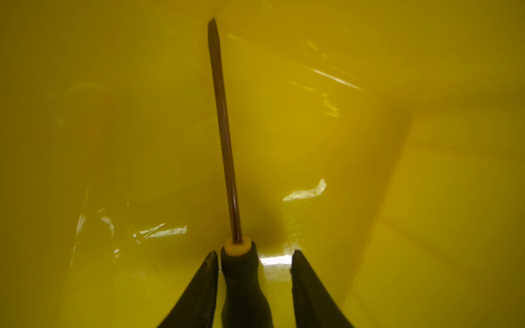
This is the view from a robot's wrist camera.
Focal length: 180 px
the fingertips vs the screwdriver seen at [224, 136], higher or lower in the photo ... lower
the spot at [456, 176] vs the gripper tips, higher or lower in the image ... higher
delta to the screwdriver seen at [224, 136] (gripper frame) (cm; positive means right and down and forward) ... (-1, -6, 2)
